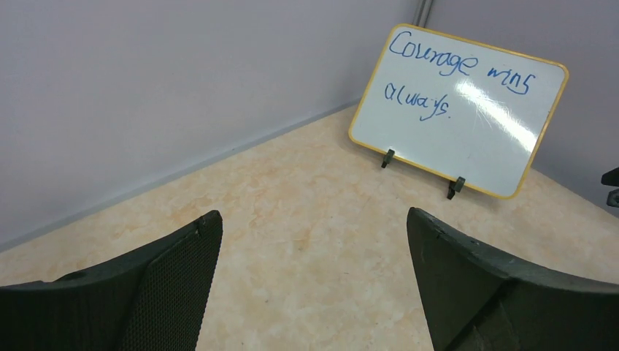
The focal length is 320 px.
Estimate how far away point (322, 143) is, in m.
0.715
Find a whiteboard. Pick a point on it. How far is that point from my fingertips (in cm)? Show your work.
Where the fingertips would meet: pixel (314, 216), depth ~ 14.9 cm
Whiteboard: pixel (458, 102), depth ~ 63.2 cm
Ahead = object depth - fingertip depth = 63.2 - 14.9 = 48.3 cm
Right of the fingertips ~ 29.0 cm
Down from the fingertips ~ -16.5 cm
Straight-line distance = sqrt(ahead**2 + right**2 + down**2) = sqrt(48.3**2 + 29.0**2 + (-16.5)**2) = 58.7 cm
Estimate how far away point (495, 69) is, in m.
0.616
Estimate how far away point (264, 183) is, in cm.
61.9
